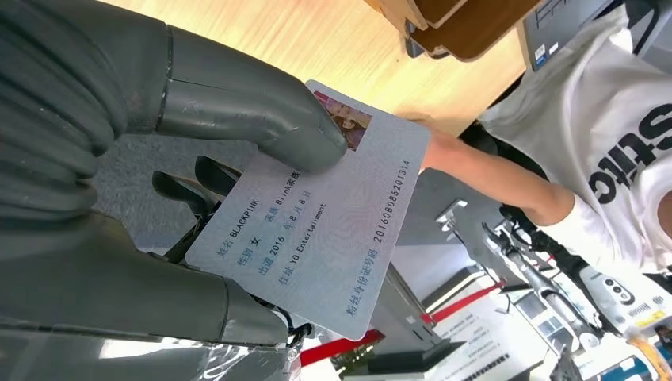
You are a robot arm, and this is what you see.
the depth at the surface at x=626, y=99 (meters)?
0.593
